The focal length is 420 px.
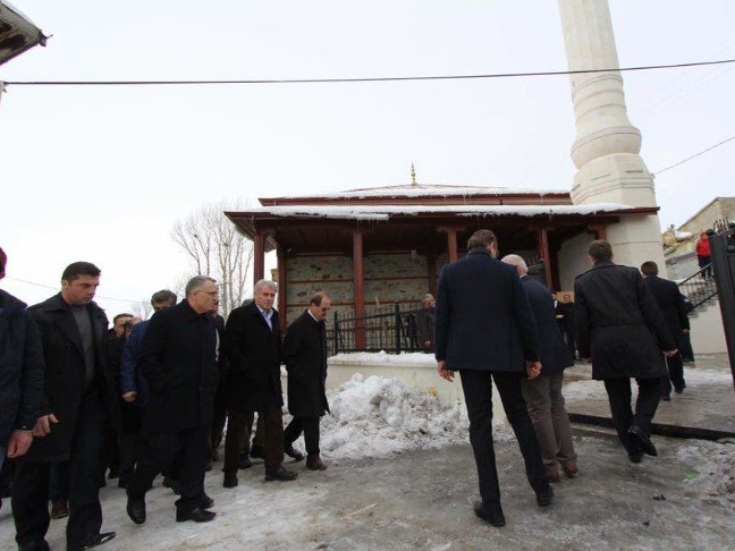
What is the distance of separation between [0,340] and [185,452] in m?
1.39

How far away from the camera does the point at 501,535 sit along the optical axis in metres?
2.41

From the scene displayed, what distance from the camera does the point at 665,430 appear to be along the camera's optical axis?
13.0 ft

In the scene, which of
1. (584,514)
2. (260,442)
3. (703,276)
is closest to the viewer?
(584,514)

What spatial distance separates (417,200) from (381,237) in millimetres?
3338

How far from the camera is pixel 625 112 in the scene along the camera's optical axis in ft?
47.8

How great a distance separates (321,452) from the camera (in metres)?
4.56

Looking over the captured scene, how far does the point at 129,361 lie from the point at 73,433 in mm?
1230

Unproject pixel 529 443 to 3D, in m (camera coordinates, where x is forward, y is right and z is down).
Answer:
(2.75, 1.04, 1.09)

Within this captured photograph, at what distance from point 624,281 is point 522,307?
1.37m

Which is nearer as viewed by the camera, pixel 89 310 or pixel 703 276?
pixel 89 310

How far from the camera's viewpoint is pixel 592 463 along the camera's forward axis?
350cm

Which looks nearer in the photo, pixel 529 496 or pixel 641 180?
pixel 529 496

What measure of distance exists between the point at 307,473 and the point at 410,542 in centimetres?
178

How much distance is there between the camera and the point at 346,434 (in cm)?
477

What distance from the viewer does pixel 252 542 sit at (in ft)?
8.23

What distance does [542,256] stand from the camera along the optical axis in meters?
12.4

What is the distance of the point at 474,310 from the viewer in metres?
2.83

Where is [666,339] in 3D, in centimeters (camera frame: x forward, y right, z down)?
(352, 247, 53)

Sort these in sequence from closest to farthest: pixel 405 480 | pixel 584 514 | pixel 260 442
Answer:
1. pixel 584 514
2. pixel 405 480
3. pixel 260 442

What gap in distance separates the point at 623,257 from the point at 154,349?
13.2 meters

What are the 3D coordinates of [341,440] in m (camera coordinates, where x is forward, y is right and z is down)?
(4.69, -0.28, 1.82)

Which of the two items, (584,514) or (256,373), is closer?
(584,514)
